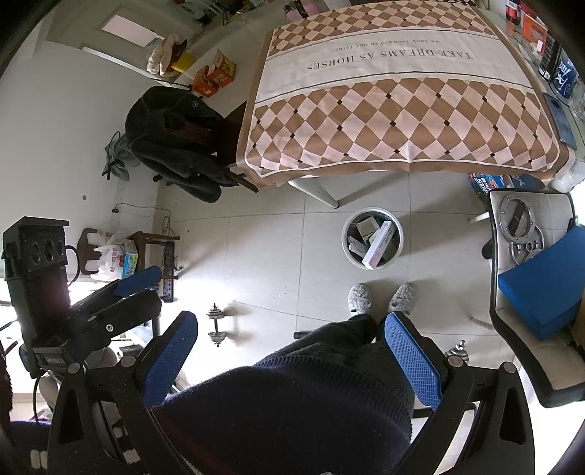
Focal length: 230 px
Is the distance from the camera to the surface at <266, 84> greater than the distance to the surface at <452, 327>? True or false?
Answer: False.
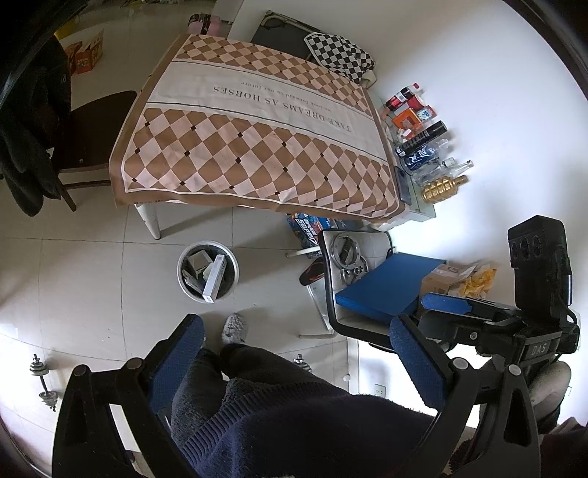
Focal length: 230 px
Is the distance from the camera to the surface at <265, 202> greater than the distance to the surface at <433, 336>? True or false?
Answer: True.
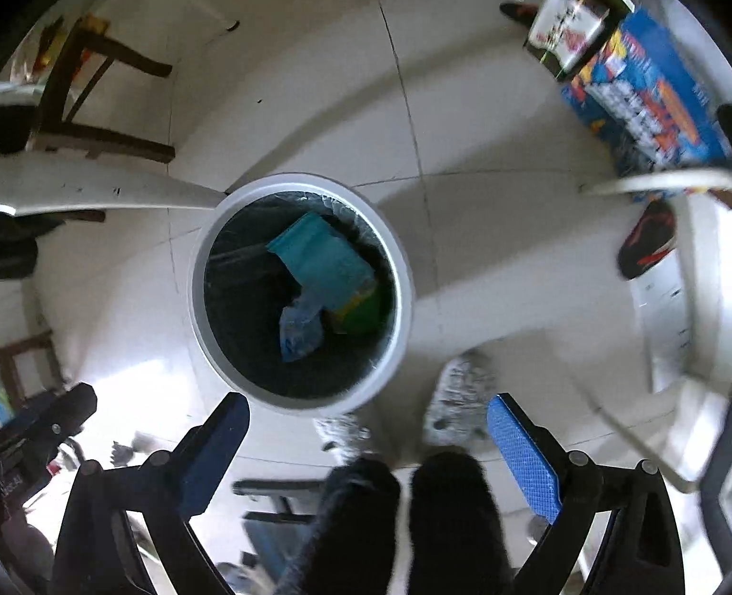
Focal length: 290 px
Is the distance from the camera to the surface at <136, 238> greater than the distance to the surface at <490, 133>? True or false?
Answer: True.
